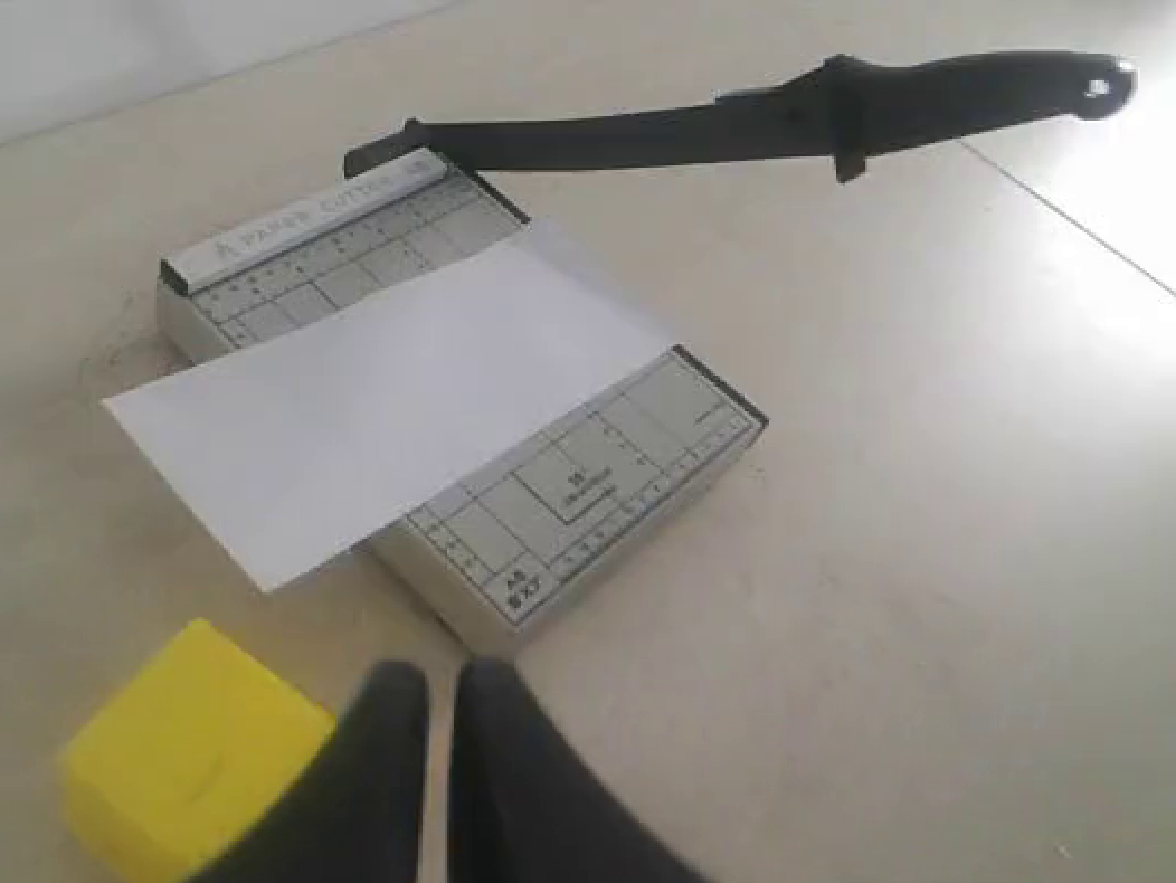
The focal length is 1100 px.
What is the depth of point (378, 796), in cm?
8.4
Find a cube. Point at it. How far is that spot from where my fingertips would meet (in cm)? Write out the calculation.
Where the fingertips would meet: pixel (471, 780), depth: about 12.0 cm
Cube: pixel (182, 752), depth: about 34.1 cm
Ahead = object depth - fingertip depth = 34.1 - 12.0 = 22.1 cm
Right of the fingertips: about -8.6 cm
Down from the fingertips: about 5.0 cm
Straight-line distance = sqrt(ahead^2 + right^2 + down^2) = sqrt(22.1^2 + (-8.6)^2 + 5.0^2) = 24.2 cm
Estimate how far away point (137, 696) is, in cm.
34.9
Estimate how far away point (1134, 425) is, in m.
0.627
